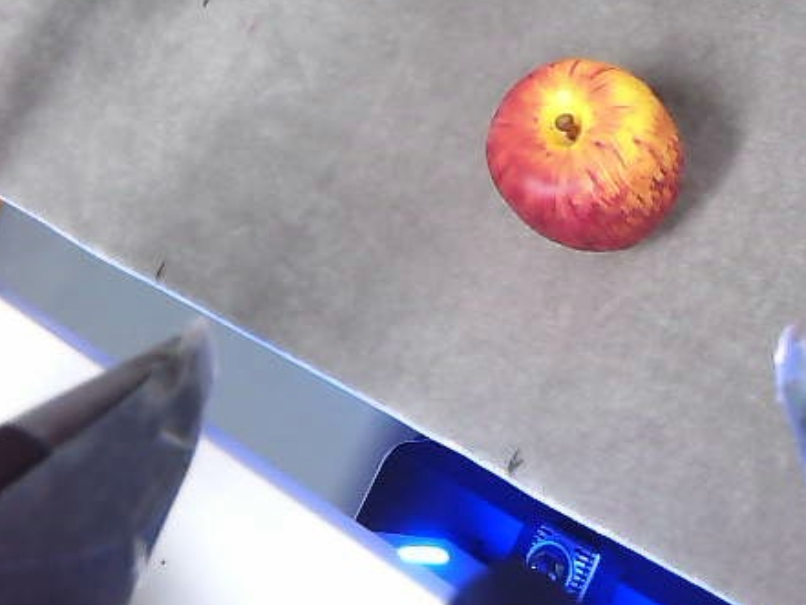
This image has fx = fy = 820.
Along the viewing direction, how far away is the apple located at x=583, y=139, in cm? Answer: 29.6 centimetres, roughly.
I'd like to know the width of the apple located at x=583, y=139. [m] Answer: I'd say 0.076 metres.
